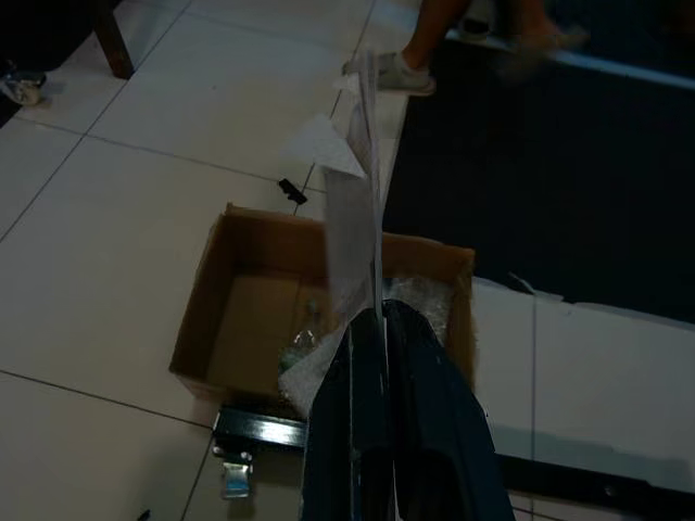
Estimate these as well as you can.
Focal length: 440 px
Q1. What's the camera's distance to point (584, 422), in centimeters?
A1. 80.6

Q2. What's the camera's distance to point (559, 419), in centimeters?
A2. 81.0

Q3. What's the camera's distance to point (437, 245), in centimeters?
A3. 75.0

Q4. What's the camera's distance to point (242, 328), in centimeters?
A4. 81.5

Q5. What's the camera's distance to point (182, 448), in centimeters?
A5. 73.2

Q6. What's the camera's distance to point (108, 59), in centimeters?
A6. 107.3

